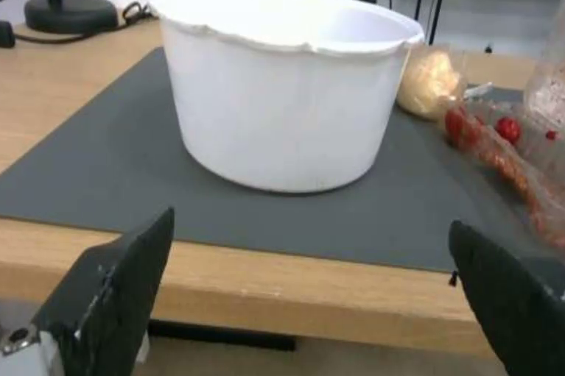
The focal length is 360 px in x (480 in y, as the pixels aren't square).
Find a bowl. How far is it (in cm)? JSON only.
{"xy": [283, 104], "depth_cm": 24.3}
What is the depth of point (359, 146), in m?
0.286
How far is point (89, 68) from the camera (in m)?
0.454
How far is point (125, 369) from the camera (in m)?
0.091
